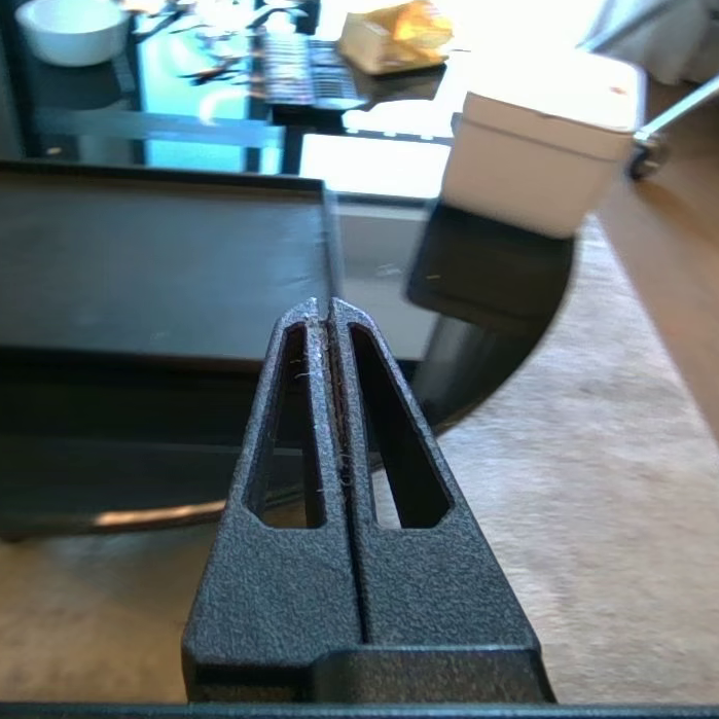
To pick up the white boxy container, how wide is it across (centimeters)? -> 13.9
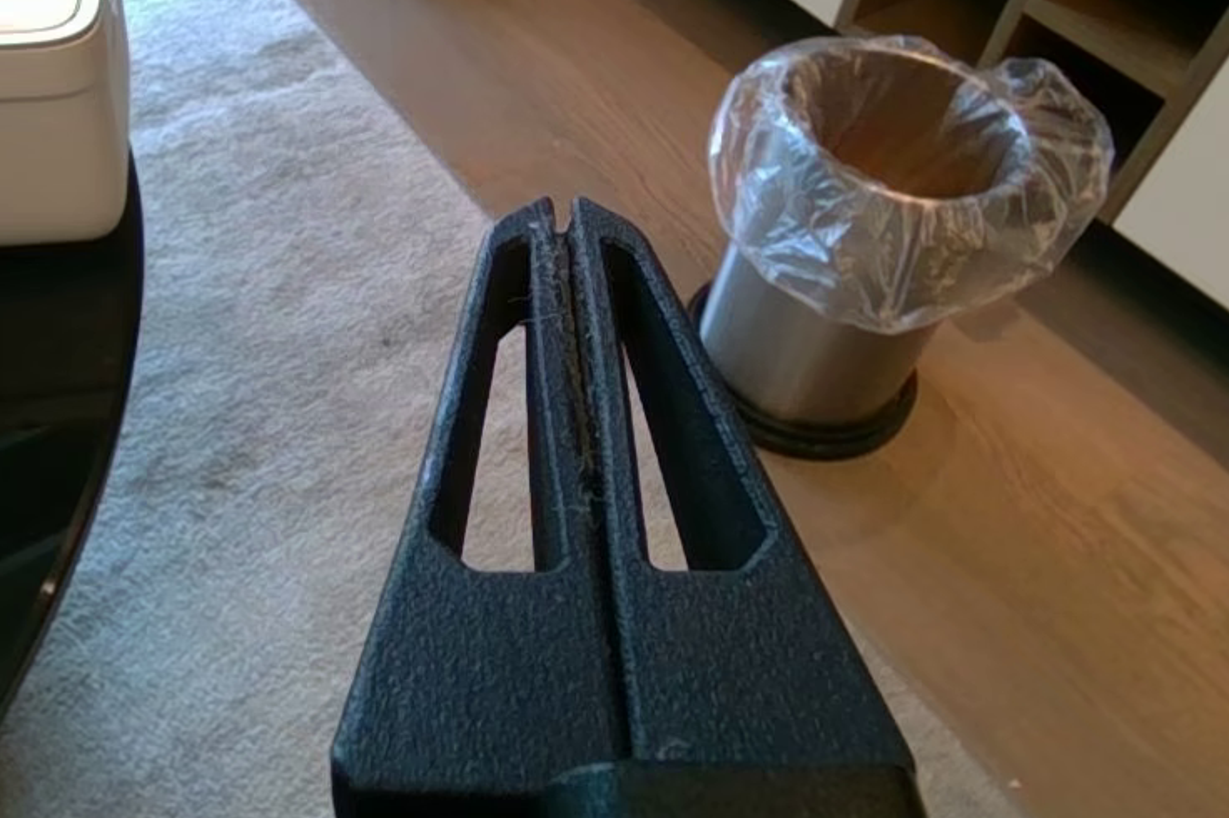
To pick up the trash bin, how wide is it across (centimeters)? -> 22.9
